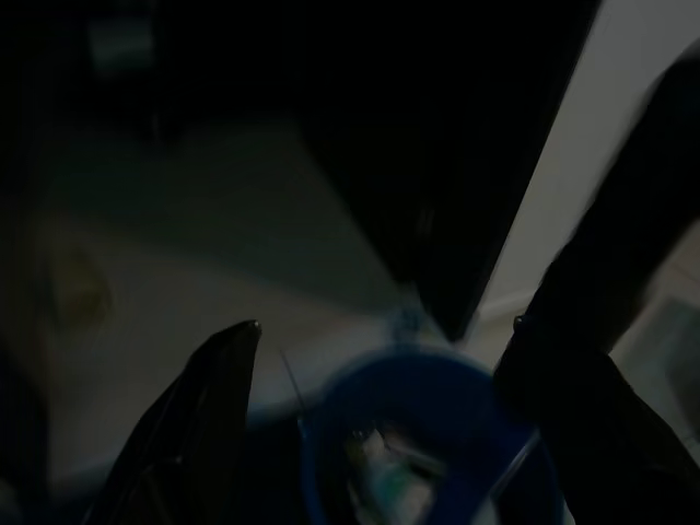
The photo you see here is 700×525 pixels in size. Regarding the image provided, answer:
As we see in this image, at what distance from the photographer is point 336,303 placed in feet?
3.042

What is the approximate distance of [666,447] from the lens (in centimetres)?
6.7

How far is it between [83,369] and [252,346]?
84.2cm

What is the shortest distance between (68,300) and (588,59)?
3.075ft

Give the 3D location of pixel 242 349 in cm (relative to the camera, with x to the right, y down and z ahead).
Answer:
(-2.4, 2.0, 9.8)

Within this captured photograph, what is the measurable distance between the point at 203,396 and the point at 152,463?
0.014m

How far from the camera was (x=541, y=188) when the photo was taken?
0.685m

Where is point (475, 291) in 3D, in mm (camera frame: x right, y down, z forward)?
(220, 60, 793)

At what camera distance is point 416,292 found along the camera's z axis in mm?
968

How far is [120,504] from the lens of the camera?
61mm

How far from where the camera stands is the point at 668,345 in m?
0.899

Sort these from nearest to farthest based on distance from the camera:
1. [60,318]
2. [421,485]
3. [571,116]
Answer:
1. [421,485]
2. [571,116]
3. [60,318]

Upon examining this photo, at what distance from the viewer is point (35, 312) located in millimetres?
857

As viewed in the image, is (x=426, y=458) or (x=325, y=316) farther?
(x=325, y=316)

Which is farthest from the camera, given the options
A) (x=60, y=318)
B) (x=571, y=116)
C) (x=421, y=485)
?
(x=60, y=318)

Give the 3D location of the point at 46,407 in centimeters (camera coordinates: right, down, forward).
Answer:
(-51.3, 25.1, 73.9)

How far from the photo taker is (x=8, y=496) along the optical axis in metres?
0.618

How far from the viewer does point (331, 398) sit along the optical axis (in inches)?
19.96

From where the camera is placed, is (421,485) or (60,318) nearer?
(421,485)

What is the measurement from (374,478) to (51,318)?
70.9 cm

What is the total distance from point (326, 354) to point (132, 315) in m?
0.390

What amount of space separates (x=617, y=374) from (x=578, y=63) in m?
0.583
